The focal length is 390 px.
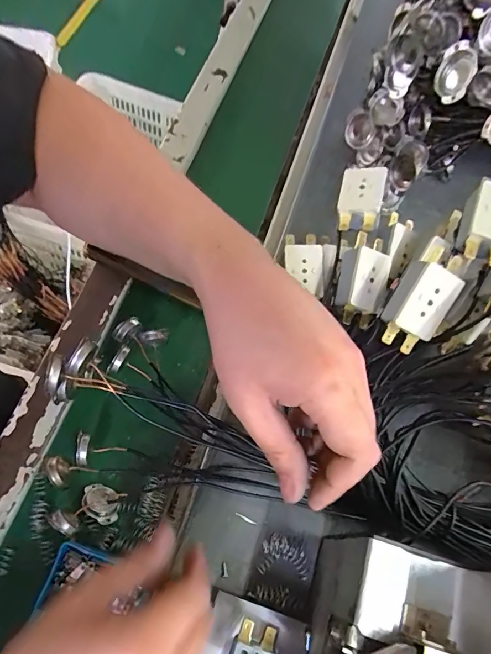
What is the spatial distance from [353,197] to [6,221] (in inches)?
34.60

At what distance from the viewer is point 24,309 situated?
89.8cm

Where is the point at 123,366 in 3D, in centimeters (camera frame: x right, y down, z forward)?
(-10.1, 3.6, 31.9)

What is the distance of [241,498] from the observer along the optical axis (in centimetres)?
27.7

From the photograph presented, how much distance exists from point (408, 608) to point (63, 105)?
0.365 meters

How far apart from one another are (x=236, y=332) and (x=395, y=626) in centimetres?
17.7

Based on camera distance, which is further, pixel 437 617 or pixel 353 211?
pixel 353 211

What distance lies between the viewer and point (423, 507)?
10.19 inches

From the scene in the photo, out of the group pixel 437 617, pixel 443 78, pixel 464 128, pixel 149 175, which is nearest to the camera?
pixel 437 617

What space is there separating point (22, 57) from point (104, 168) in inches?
3.35

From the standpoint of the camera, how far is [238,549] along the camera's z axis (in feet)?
0.845

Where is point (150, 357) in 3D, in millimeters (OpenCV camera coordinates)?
(-81, 29, 329)

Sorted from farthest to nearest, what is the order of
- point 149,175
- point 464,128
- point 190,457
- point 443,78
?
point 464,128 → point 443,78 → point 190,457 → point 149,175

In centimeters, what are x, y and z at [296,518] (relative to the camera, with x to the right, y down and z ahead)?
(3.8, 14.7, 27.5)

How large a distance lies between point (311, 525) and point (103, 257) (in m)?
0.308

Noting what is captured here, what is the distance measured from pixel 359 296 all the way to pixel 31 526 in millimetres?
287

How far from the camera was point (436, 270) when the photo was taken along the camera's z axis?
0.235 m

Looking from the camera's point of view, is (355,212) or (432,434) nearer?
(355,212)

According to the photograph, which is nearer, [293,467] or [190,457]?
[293,467]

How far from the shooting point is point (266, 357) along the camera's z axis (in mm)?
187

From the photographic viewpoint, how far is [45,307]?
873 mm

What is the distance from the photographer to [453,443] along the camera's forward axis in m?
0.318

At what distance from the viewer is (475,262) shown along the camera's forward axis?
0.915 feet
